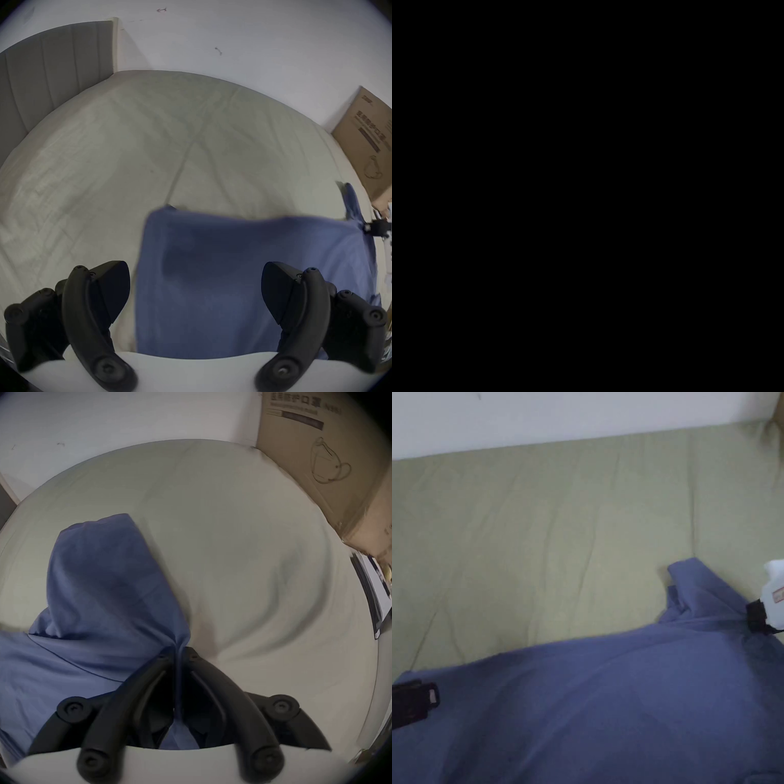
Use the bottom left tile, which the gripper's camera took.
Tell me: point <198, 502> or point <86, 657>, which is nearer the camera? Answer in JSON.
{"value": "point <86, 657>"}
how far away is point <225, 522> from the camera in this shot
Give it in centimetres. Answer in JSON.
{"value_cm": 16.1}
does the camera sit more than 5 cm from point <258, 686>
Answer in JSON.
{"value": true}
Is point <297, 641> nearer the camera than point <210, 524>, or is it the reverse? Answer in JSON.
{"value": "point <297, 641>"}
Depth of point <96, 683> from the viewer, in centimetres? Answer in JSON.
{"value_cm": 9.4}
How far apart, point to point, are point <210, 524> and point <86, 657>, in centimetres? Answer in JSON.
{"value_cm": 19.2}
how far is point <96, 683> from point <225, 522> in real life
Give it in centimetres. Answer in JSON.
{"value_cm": 22.0}
